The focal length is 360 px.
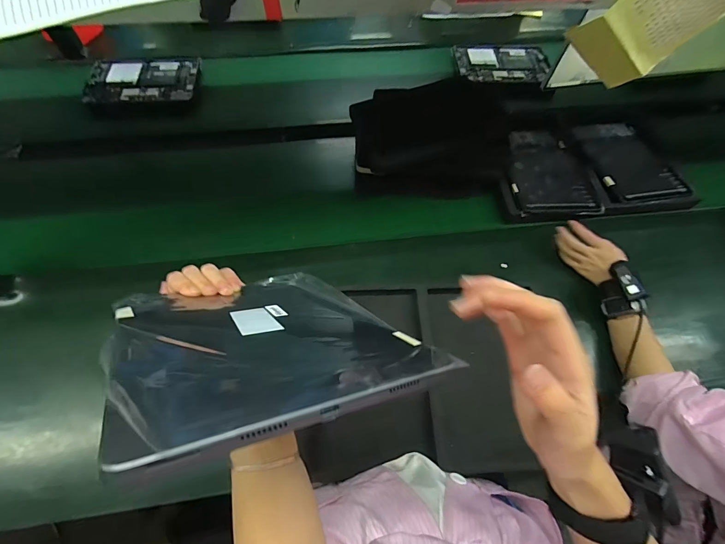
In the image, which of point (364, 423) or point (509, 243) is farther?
point (509, 243)

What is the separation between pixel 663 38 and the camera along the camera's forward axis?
427 mm

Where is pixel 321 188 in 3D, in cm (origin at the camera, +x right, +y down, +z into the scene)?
(-9.4, -19.0, 81.9)

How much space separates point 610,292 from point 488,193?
11.41 inches

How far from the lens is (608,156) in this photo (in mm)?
868

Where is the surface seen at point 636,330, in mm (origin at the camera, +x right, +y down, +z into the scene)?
(456, 97, 599)

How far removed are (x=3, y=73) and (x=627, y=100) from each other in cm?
165.6

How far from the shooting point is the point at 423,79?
3.474 ft

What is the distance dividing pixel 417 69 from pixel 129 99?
0.792m

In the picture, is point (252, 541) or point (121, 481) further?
point (121, 481)

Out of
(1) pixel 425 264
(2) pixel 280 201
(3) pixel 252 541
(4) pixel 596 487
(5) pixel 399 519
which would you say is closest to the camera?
(4) pixel 596 487

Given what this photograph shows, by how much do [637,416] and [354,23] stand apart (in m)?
1.337

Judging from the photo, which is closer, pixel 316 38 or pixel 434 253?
pixel 434 253

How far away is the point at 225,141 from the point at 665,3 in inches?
40.11

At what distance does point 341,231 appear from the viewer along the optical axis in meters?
0.798

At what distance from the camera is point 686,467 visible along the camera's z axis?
51.3 cm

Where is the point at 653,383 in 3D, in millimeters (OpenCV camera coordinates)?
(436, 168, 540)

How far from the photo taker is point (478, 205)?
0.751m

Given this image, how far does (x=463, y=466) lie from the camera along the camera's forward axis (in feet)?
1.771

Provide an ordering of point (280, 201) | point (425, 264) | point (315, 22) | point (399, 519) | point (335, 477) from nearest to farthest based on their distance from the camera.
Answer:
point (399, 519)
point (335, 477)
point (425, 264)
point (280, 201)
point (315, 22)

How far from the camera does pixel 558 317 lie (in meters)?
0.214

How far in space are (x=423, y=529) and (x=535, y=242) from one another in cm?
57.0

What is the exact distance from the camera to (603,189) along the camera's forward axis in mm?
780
